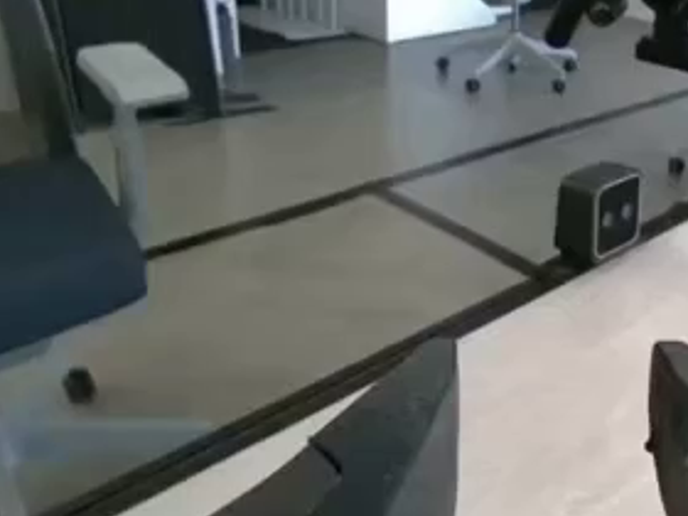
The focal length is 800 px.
**Question:** What depth does the camera see point (323, 146) at?
**Answer:** 303cm

**Question:** What depth does the camera see point (283, 273) at?
**Answer:** 217cm

**Question:** What depth does the camera see point (286, 13) at?
**Answer:** 501cm

**Question:** What depth does the camera see point (202, 249) at?
**Answer:** 230cm

**Question:** What depth does the camera see point (676, 421) at?
**Answer:** 9cm

